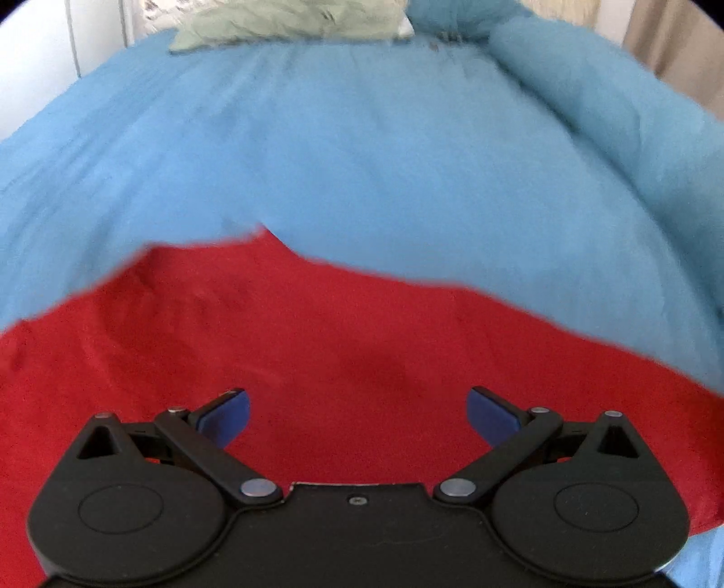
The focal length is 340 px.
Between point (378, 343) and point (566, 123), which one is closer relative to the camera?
point (378, 343)

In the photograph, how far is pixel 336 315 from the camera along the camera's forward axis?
186mm

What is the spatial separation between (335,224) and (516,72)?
2.265 feet

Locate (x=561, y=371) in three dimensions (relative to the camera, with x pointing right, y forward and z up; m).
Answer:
(0.119, 0.175, -0.035)

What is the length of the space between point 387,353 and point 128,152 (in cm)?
37.0

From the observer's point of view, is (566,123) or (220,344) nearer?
(220,344)

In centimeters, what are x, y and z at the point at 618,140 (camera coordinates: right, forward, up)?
(38.9, 34.9, 26.2)

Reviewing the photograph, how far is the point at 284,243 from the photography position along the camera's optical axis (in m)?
0.219

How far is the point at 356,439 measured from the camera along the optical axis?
0.149 metres

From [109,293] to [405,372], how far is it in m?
0.199

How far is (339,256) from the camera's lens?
21.5 cm

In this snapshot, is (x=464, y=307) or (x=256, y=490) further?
(x=464, y=307)

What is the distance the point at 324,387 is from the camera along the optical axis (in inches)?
6.41

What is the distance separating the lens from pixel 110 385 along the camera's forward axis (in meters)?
0.149

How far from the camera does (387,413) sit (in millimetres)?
158

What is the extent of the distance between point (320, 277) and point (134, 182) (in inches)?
9.06

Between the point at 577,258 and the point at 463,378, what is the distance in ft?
0.531

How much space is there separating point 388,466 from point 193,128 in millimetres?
395

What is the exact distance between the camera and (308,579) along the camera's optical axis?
3.8cm

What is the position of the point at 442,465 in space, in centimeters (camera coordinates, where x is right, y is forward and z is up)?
(3.8, 14.5, -7.1)

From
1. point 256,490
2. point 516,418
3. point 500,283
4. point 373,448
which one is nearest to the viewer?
point 256,490

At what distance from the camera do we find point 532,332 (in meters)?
0.188

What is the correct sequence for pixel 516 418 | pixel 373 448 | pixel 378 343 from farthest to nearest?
pixel 378 343 > pixel 373 448 > pixel 516 418
